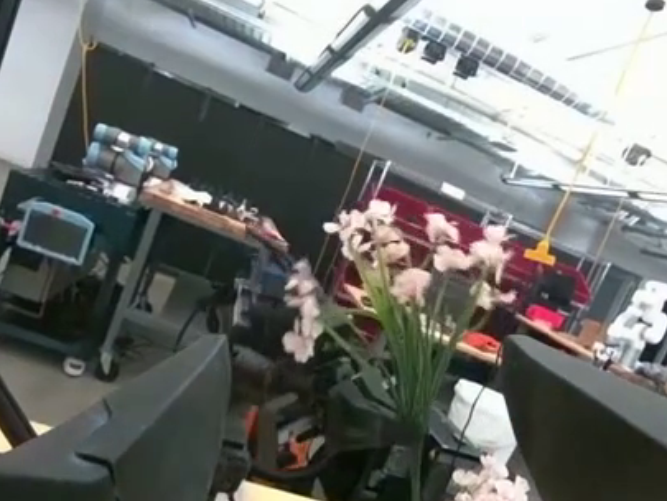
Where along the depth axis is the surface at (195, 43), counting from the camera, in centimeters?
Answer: 477 centimeters
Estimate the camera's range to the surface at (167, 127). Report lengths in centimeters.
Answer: 461 centimeters
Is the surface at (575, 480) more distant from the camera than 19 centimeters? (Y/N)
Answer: N
